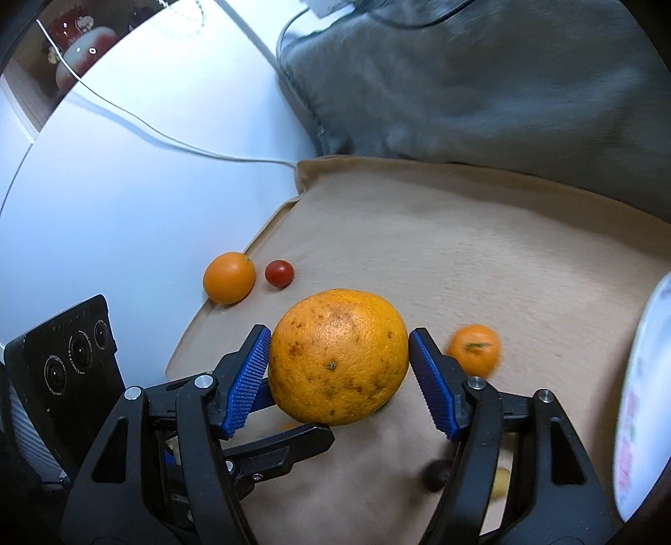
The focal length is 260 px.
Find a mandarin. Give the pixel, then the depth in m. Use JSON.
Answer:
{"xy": [475, 350], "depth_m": 0.135}

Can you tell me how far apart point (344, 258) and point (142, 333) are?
31.5cm

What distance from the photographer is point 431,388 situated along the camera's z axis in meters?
0.080

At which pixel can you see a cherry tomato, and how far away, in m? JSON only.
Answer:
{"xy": [279, 273], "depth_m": 0.286}

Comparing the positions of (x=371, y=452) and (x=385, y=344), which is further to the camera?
(x=371, y=452)

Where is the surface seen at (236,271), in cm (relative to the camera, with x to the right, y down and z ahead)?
(-12.6, 0.9, 30.9)

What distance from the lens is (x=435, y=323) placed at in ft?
0.611

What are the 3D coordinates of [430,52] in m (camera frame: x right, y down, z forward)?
(0.076, -0.172, 0.146)

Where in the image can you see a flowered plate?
[642,398]

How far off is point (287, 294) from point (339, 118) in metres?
0.239

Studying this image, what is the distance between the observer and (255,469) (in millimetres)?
77

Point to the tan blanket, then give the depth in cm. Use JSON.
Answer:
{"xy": [482, 252], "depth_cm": 19.3}

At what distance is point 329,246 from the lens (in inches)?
11.67

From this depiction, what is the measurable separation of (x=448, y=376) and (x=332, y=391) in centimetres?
4.6

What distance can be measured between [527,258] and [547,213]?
51 mm

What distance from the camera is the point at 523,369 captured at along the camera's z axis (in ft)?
0.428

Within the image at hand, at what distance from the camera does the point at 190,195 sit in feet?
0.959

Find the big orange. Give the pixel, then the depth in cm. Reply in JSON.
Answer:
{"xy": [338, 356], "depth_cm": 9.6}

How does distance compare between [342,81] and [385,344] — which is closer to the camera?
[385,344]

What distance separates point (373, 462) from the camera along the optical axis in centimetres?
14.5

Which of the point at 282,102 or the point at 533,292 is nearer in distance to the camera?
the point at 533,292

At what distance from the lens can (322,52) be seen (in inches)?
8.80
